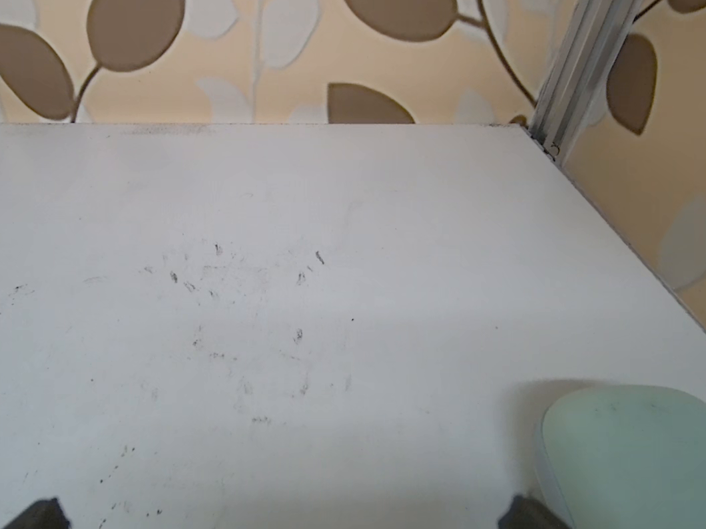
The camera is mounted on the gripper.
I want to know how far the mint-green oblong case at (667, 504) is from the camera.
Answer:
172 millimeters
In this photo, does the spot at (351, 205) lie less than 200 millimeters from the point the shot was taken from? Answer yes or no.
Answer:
No
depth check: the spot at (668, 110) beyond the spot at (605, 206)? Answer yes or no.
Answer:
No
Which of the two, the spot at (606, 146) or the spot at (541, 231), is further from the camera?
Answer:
The spot at (606, 146)
